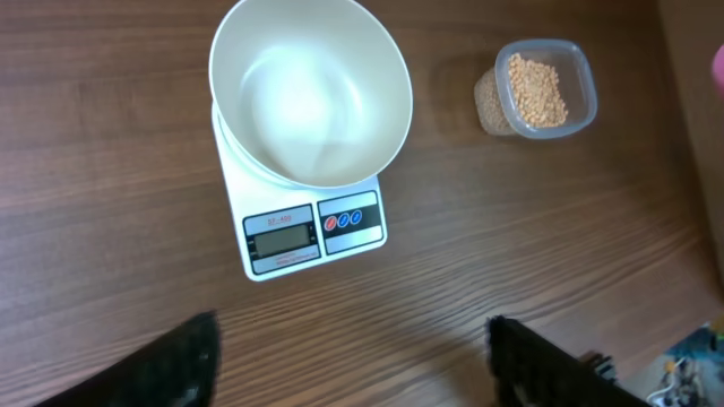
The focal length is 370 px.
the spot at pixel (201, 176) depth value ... 13 in
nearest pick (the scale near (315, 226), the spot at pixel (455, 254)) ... The scale near (315, 226)
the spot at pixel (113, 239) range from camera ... 12 in
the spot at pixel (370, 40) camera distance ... 13 in
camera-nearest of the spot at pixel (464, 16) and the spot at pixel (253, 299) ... The spot at pixel (253, 299)
